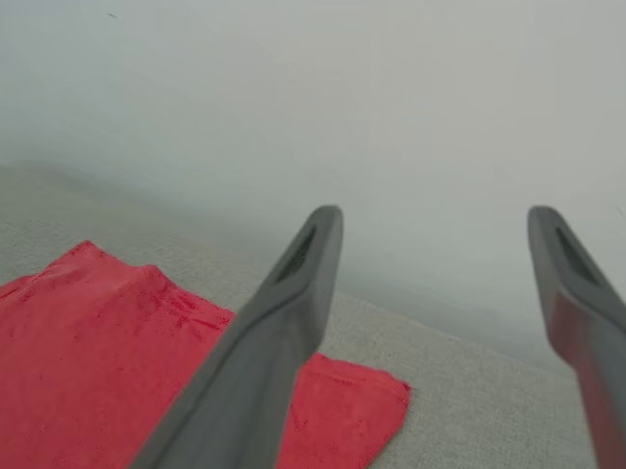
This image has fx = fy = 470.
Roughly how far is point (322, 248) from point (515, 323) in the actual scene? A rough figure will do. Reply in plain English. In the real scene, point (322, 248) and point (515, 323) are separated by 49 cm, point to point.
Find the depth of point (291, 158). A rough figure will do. Reply in plain English. The distance between the camera and point (291, 158) comes out to 57 cm.
distance from camera to point (515, 323)? A rough figure will do. Reply in plain English. Point (515, 323) appears at a camera distance of 52 cm.
Tell me how far into the scene point (585, 95) sits, measured from the camera. A rough figure will do. Reply in plain English. The estimated depth of point (585, 95) from the camera is 36 cm.
Would you say point (322, 248) sits under 5 cm away from the camera? Answer yes or no. No.
I need to know if point (43, 217) is closer than 130 cm to the camera. Answer yes or no. Yes.
